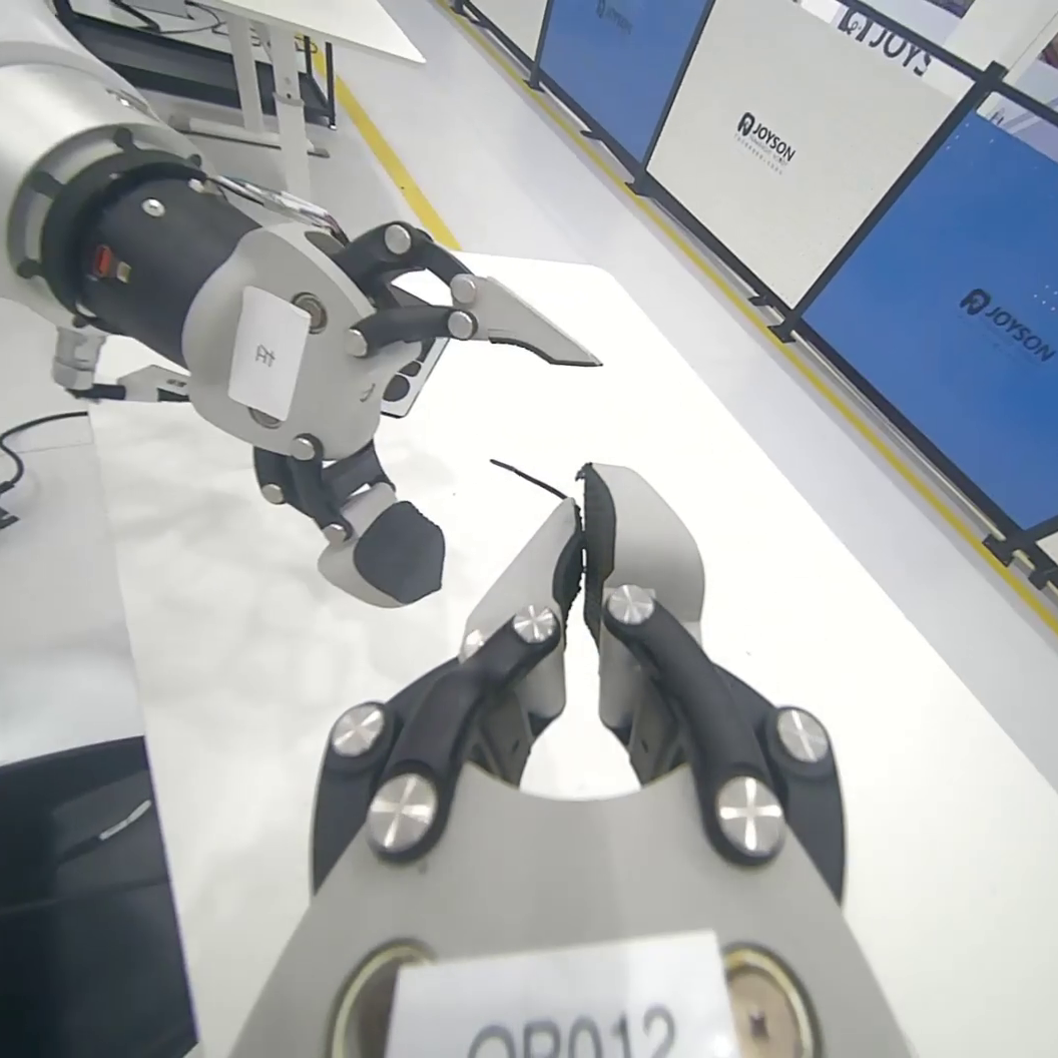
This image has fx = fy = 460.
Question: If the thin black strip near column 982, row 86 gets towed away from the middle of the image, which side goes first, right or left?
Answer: right

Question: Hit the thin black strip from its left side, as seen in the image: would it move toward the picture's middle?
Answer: no

